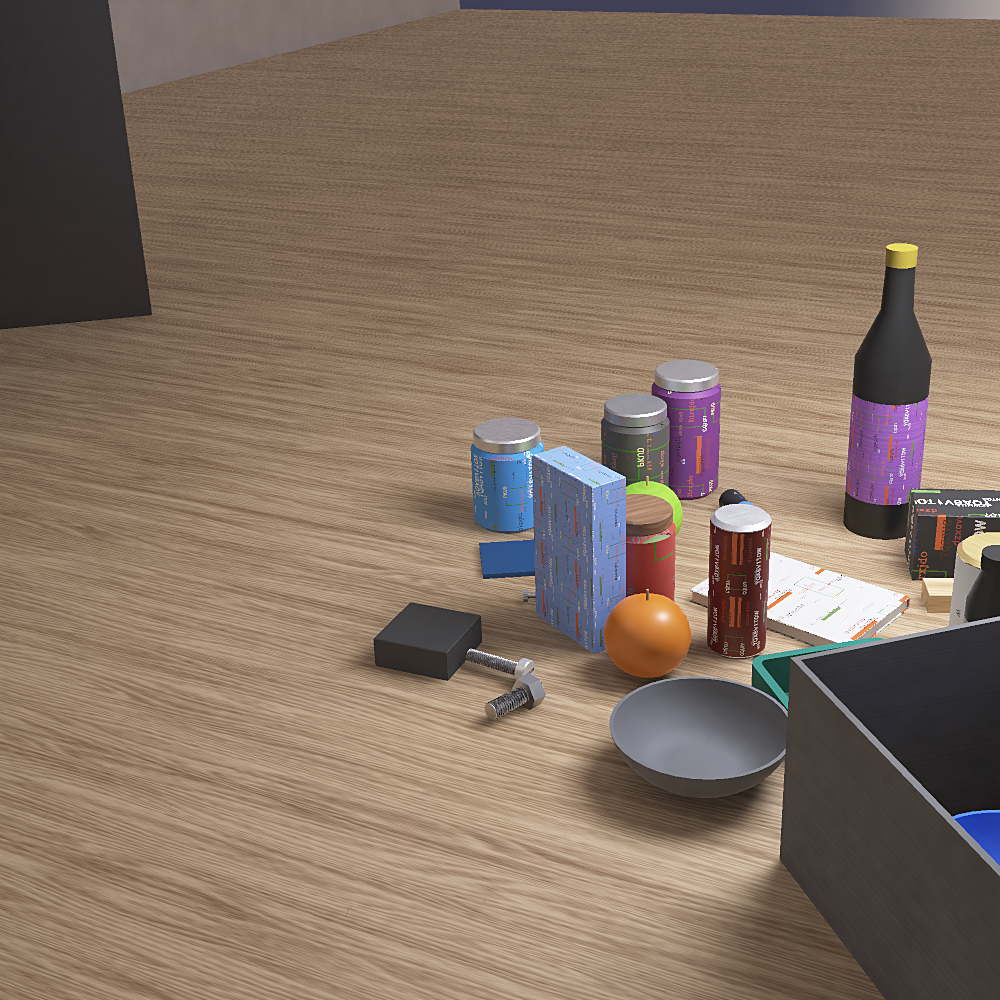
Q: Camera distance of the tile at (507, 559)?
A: It's 1.5 m away.
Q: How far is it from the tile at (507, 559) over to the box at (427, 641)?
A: Straight line: 0.2 m.
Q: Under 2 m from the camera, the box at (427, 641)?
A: Yes.
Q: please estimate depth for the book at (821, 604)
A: Depth: 1.4 m.
